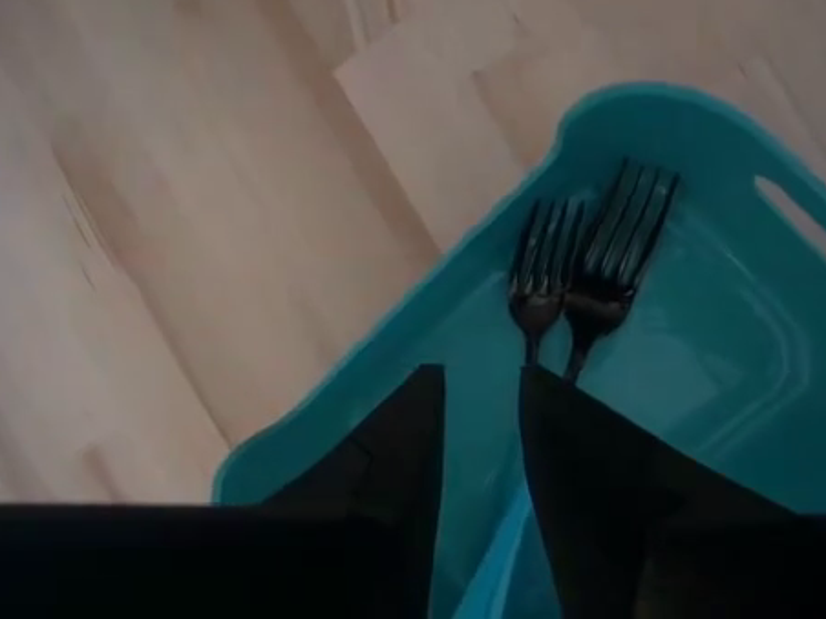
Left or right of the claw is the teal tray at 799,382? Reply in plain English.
With the gripper as reference, the teal tray at 799,382 sits to the right.
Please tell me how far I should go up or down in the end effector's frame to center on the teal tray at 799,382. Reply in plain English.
In the end effector's frame, the vertical correction needed to align with the teal tray at 799,382 is 0.049 m down.
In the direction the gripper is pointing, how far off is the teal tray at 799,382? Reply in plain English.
The teal tray at 799,382 lies ahead of the gripper tips, along the gripper axis, by 0.097 m.
